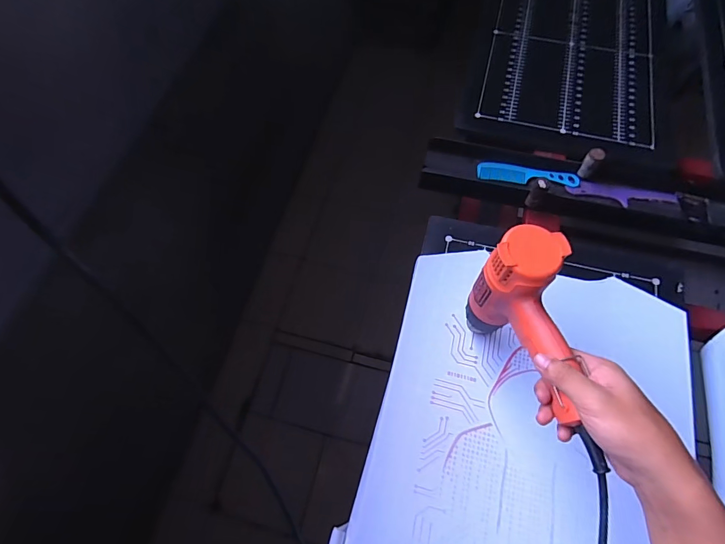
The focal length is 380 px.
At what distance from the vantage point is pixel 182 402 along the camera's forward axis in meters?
1.272

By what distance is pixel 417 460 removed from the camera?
1.685 ft

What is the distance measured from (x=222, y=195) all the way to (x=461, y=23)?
1.384 metres

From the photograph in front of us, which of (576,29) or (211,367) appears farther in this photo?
(211,367)

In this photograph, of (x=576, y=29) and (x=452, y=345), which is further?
(x=576, y=29)

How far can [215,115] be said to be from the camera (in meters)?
1.270

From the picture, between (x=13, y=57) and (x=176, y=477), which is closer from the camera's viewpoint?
(x=13, y=57)

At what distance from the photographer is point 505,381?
1.784 feet

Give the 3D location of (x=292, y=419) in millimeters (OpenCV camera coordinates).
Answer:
(-256, 540, 1406)

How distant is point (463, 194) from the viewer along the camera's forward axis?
722 mm

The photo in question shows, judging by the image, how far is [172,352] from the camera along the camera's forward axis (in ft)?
3.966

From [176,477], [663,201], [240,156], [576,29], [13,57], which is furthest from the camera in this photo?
[240,156]

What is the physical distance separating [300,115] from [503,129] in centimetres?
117.9

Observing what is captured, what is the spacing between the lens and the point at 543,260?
1.190ft

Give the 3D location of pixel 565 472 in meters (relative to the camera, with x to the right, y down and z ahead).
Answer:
(0.260, 0.256, 0.493)

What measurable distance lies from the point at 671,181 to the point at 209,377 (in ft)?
4.620

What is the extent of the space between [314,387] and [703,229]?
1.214 m

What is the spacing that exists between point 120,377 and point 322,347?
2.204 ft

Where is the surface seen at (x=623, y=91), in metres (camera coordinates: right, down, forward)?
(0.526, -0.364, 0.775)

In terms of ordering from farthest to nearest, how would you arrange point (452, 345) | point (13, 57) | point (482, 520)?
point (452, 345)
point (482, 520)
point (13, 57)

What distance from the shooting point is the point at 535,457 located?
19.82 inches

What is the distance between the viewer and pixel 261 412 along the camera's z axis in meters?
1.389

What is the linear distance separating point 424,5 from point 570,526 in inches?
78.75
